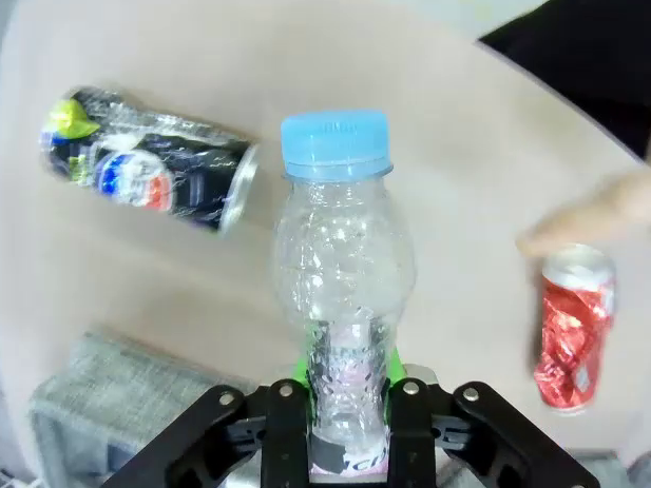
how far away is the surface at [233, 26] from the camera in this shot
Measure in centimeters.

17.8 cm

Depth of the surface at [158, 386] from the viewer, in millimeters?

230 mm

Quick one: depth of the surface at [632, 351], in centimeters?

27.3 cm

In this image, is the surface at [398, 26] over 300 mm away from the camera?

No

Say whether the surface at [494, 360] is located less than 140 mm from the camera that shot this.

No

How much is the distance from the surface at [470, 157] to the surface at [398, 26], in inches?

3.3 in

